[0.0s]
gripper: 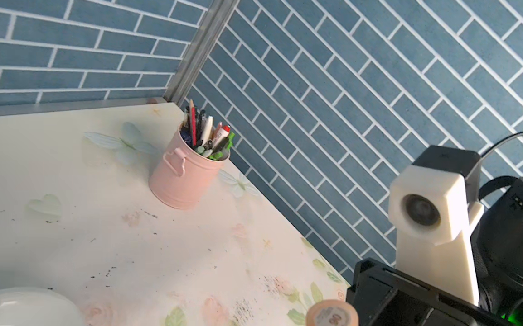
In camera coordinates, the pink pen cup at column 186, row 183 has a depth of 52.7 cm.
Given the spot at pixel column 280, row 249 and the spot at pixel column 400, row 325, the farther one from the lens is the spot at pixel column 280, row 249.
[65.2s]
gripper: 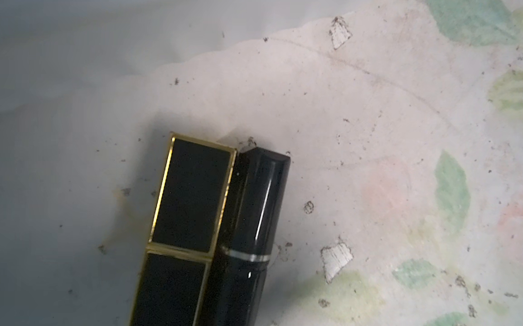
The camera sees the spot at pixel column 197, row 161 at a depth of 10.9 cm.
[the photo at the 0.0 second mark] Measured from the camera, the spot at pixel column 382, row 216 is 65.6 cm away.
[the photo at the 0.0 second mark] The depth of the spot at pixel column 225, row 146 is 54.6 cm.
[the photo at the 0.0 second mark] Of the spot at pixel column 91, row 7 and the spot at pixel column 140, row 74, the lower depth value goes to the spot at pixel column 91, row 7.
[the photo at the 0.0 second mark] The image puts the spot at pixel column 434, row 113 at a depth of 56.7 cm.
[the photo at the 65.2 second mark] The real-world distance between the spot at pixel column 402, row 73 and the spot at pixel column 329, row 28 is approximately 3.8 cm.
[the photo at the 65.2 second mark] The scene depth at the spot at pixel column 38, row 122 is 12.8 cm.
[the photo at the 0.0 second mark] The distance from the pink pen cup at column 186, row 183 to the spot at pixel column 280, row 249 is 23.5 cm.
